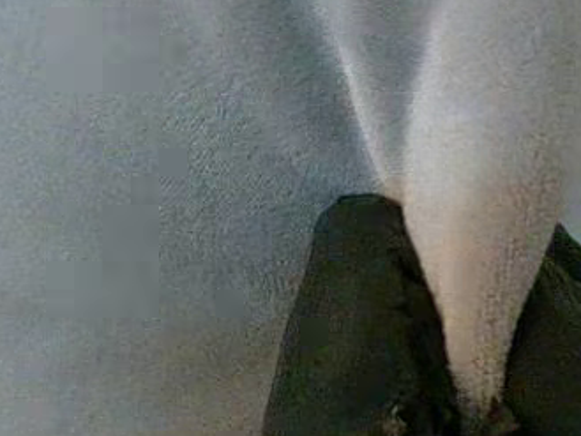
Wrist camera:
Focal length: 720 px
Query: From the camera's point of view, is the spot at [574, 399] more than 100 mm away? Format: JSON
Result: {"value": false}
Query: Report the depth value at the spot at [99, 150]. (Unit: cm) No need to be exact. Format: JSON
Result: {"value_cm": 10}
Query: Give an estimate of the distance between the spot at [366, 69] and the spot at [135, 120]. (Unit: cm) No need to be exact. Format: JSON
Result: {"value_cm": 3}
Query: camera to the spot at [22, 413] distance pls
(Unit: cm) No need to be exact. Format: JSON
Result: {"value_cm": 10}
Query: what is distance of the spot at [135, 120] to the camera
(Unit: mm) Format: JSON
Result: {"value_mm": 97}
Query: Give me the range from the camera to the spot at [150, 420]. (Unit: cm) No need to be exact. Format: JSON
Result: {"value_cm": 10}
